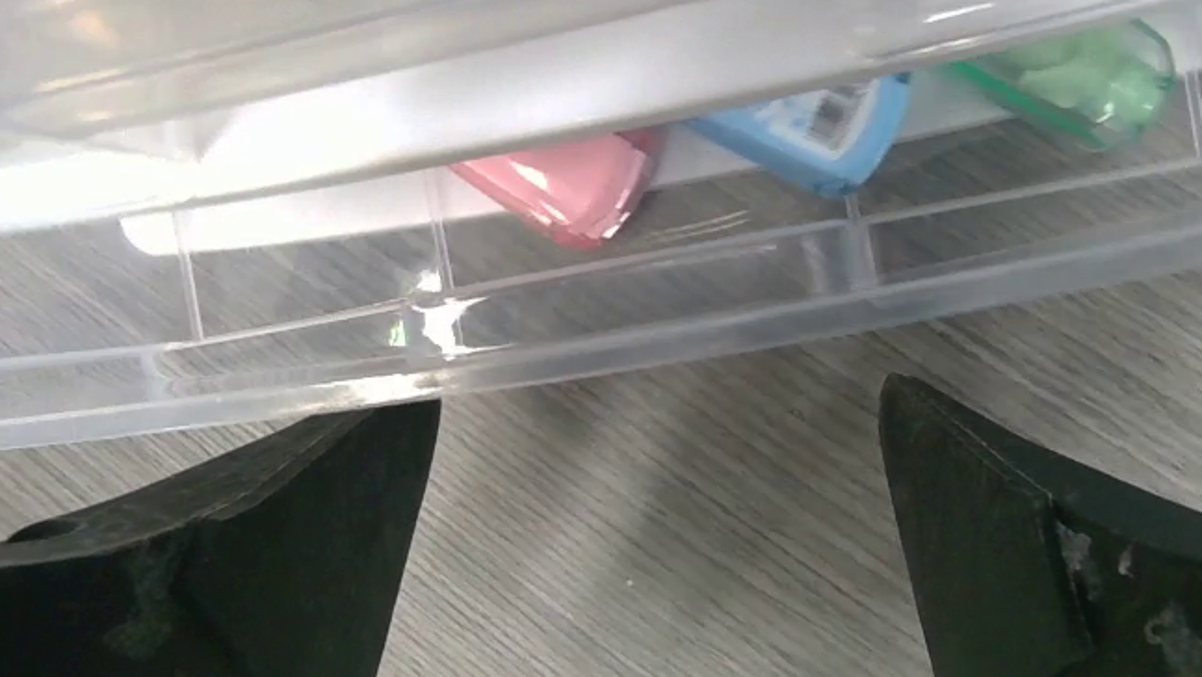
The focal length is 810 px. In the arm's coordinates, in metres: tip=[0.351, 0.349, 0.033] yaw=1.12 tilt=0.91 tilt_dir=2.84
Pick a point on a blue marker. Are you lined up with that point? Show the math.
Blue marker: at (814, 136)
Where the gripper would land if it went straight down: (668, 385)
Error right in the picture ≈ 0.030 m
Error up in the picture ≈ 0.043 m
Picture right, in the arm's axes = (cos(yaw), sin(yaw)) = (cos(1.12), sin(1.12)) = (0.436, 0.900)
Picture up, in the arm's axes = (-sin(yaw), cos(yaw)) = (-0.900, 0.436)
Move = error right × picture right + error up × picture up = 0.030 × (0.436, 0.900) + 0.043 × (-0.900, 0.436) = (-0.026, 0.046) m
Goal = tip + move = (0.351, 0.349) + (-0.026, 0.046) = (0.325, 0.395) m
Length of the move = √((-0.026)² + 0.046²) = 0.053 m
Lined up (within 0.02 m)? 0.053 ≥ 0.02, so no
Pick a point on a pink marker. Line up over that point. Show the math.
Pink marker: at (569, 186)
Where the gripper would land if it went straight down: (668, 385)
Error right in the picture ≈ -0.012 m
Error up in the picture ≈ 0.036 m
Picture right, in the arm's axes = (cos(yaw), sin(yaw)) = (cos(1.12), sin(1.12)) = (0.436, 0.900)
Picture up, in the arm's axes = (-sin(yaw), cos(yaw)) = (-0.900, 0.436)
Move = error right × picture right + error up × picture up = -0.012 × (0.436, 0.900) + 0.036 × (-0.900, 0.436) = (-0.038, 0.005) m
Goal = tip + move = (0.351, 0.349) + (-0.038, 0.005) = (0.313, 0.354) m
Length of the move = √((-0.038)² + 0.005²) = 0.038 m
Already lined up (within 0.02 m)? 0.038 ≥ 0.02, so no
